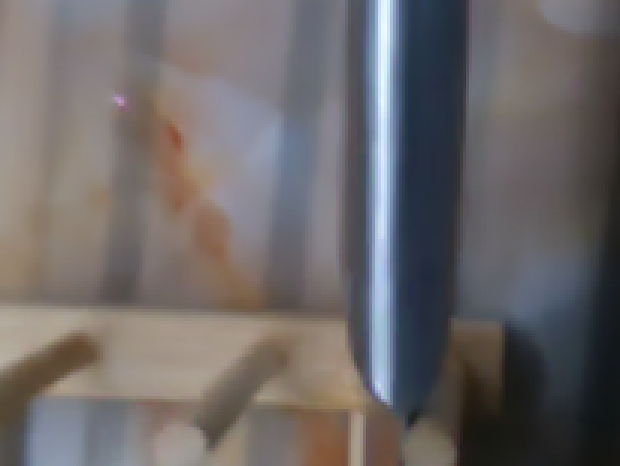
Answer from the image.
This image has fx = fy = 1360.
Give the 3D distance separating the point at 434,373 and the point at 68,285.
131 millimeters
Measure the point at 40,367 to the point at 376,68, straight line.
108 millimeters
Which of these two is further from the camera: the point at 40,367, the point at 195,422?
the point at 40,367
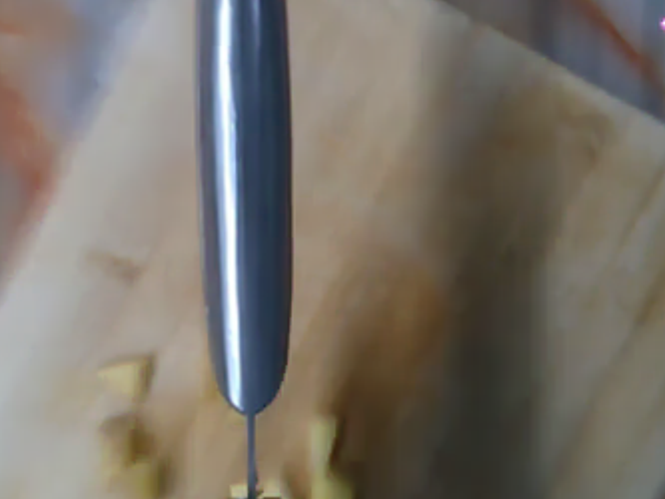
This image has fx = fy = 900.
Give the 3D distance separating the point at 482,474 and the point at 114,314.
139 millimeters
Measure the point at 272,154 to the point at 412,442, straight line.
187 millimeters
